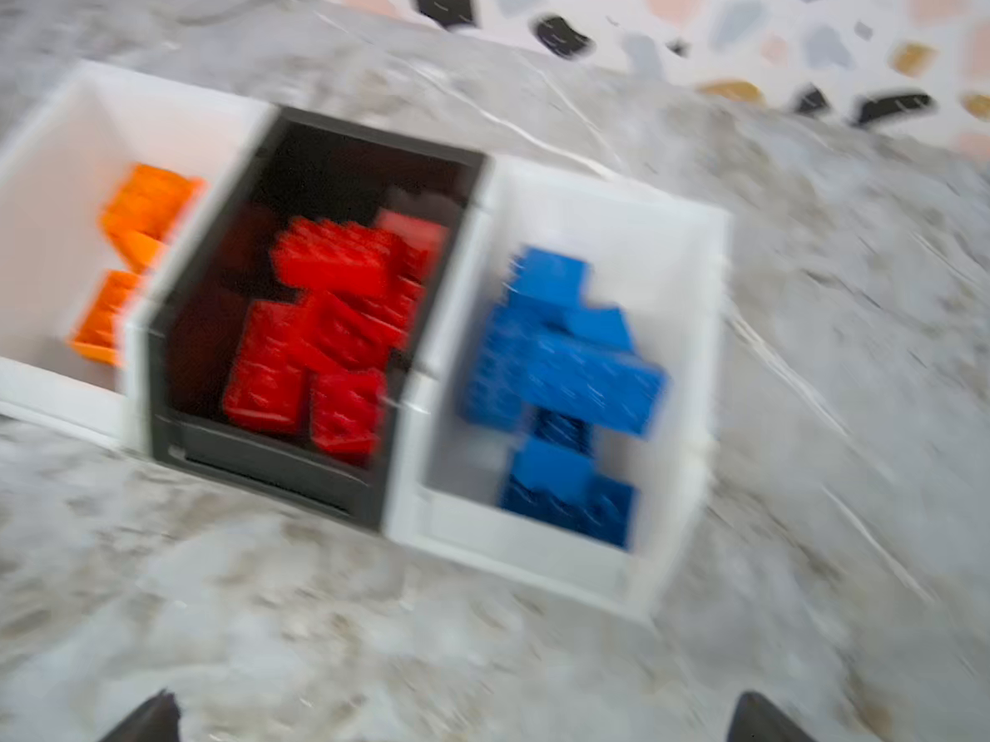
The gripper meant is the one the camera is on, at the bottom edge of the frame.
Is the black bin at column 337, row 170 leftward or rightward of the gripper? left
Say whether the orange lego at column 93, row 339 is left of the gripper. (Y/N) Y.
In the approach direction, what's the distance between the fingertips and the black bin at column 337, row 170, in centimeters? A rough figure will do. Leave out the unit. 27
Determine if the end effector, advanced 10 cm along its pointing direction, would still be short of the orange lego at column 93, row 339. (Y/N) Y.
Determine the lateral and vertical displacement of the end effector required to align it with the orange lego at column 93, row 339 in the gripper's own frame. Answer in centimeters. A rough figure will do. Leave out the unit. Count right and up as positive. (-19, -2)
